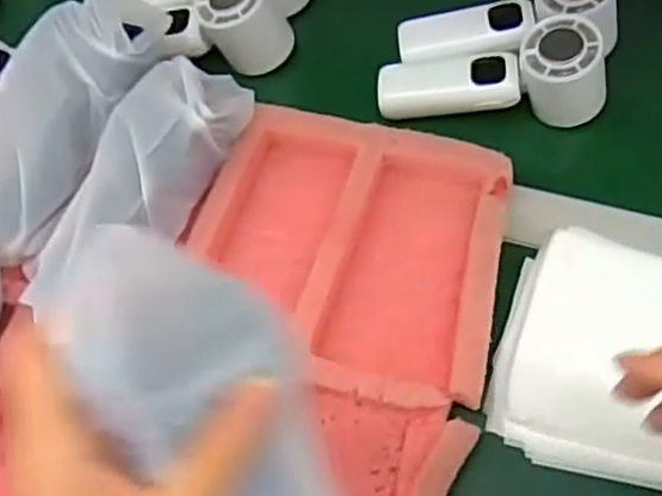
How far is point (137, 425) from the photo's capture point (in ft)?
0.833

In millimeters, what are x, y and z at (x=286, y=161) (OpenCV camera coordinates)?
(-28, -57, 509)

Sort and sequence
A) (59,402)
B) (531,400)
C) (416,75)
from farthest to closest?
(416,75) → (531,400) → (59,402)

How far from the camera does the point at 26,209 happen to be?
495 millimetres

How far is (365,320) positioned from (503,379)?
3.55 inches

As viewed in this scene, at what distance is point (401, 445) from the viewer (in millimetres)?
424

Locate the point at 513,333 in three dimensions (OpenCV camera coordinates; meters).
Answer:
(0.110, 0.051, 0.448)

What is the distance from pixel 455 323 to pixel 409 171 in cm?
10.6

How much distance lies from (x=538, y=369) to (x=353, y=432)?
0.370 feet

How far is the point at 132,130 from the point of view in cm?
48.1

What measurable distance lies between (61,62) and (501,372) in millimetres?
331

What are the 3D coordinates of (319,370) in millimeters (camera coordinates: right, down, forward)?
(-6, 70, 437)

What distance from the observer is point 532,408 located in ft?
1.402

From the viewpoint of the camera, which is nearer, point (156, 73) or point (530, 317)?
point (530, 317)

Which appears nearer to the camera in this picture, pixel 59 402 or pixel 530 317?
pixel 59 402

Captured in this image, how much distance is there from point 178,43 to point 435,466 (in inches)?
13.57

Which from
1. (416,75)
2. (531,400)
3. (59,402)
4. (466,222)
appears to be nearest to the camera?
(59,402)

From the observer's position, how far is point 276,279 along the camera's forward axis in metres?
0.478

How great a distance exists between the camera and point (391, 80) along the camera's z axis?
0.535 meters

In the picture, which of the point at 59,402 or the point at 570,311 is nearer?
the point at 59,402

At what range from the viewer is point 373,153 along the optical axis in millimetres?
491

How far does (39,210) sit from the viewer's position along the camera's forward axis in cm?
49.7

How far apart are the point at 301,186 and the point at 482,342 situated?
159mm
